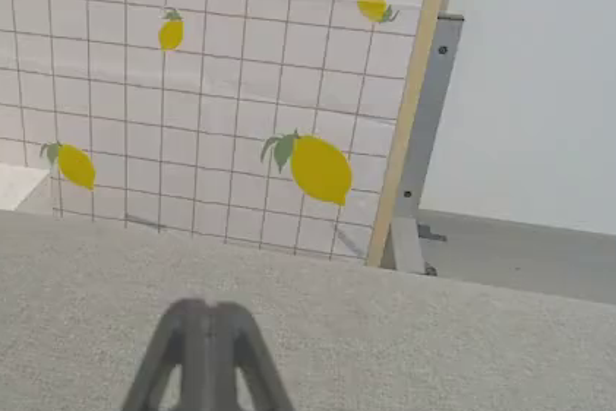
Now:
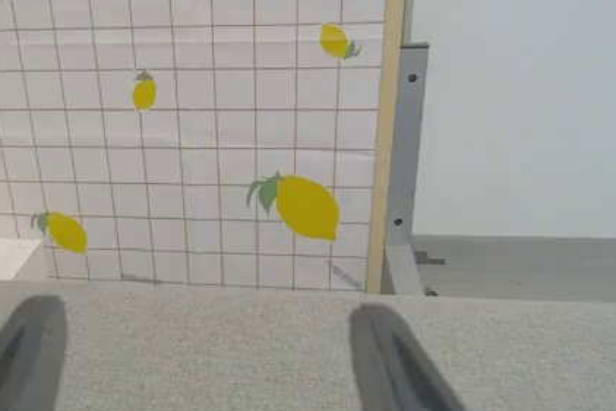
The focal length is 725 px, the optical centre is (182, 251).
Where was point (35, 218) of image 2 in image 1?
[45, 148]
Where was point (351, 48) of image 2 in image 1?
[388, 13]
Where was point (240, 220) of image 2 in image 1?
[252, 174]
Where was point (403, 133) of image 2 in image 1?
[424, 105]
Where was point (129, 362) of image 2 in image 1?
[145, 311]
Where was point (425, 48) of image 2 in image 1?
[459, 22]
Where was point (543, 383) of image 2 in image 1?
[550, 380]
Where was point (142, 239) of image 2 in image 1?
[150, 181]
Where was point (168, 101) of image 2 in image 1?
[195, 45]
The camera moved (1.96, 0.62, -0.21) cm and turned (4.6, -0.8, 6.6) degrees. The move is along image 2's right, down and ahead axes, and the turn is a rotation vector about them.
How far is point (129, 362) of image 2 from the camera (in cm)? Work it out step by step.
Same point in image 1: (145, 311)
Lens distortion: small
With the camera's turn undone = (145, 311) rotated by (-4.6, 0.8, -6.6) degrees = (165, 373)
Parallax in x = 165 - 129 = 36 px
Pixels from centre = 165 - 182 = -17 px
Depth = (focal length * move right - pixels from centre * move ahead) / parallax = (725 * 1.96 - (-17) * (-0.21)) / 36 = (1421 - 3.57) / 36 = 1417.43 / 36 = 39.4 cm
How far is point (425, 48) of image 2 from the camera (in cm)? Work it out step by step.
Same point in image 1: (459, 22)
Lens distortion: small
With the camera's turn undone = (459, 22) rotated by (-4.6, 0.8, -6.6) degrees = (440, 53)
Parallax in x = 440 - 425 = 15 px
Pixels from centre = 440 - 182 = 258 px
Depth = (focal length * move right - pixels from centre * move ahead) / parallax = (725 * 1.96 - 258 * (-0.21)) / 15 = (1421 - (-54.18)) / 15 = 1475.18 / 15 = 98.3 cm
